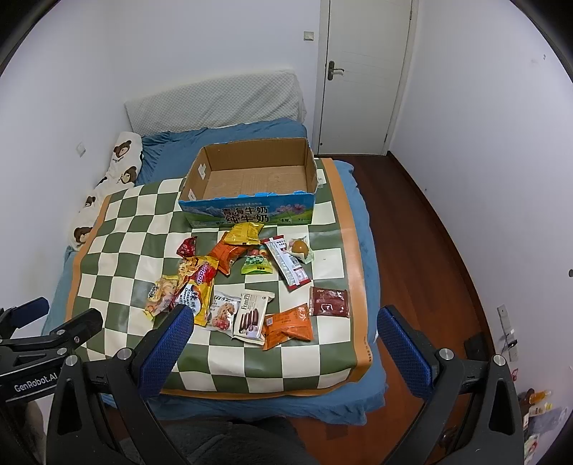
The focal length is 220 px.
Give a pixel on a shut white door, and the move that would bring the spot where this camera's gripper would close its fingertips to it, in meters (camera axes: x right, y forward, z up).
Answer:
(361, 71), offset (0.679, 1.316, 1.572)

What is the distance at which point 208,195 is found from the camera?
0.651m

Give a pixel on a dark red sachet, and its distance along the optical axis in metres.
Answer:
(328,302), 0.472 metres

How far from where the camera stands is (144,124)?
1.487m

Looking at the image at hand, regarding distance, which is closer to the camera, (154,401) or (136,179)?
(154,401)

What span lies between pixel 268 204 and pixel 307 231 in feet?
0.411

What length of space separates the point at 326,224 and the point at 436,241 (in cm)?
153.3

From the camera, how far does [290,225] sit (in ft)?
1.881

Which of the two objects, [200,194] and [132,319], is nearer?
[132,319]

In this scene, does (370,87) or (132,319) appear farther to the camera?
(370,87)

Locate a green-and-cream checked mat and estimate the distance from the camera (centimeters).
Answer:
(322,257), 52.8 centimeters

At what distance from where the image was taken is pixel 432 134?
1.450m

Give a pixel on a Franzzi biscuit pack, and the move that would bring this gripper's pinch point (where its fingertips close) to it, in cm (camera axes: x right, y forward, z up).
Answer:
[252,313], offset (-7.1, 31.8, -11.1)

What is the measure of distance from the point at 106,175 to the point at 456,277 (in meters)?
2.786

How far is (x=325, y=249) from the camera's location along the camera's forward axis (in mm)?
536

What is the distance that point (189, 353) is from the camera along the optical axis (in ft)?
1.370

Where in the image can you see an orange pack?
[288, 326]

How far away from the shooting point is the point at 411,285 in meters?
1.345

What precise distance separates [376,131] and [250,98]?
4.398 ft

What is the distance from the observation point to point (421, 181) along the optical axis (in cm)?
179.3

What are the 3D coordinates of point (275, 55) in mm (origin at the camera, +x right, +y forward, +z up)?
(-79, 1304, 1506)

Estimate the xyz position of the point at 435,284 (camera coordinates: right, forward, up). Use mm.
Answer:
(1105, 1340, -306)
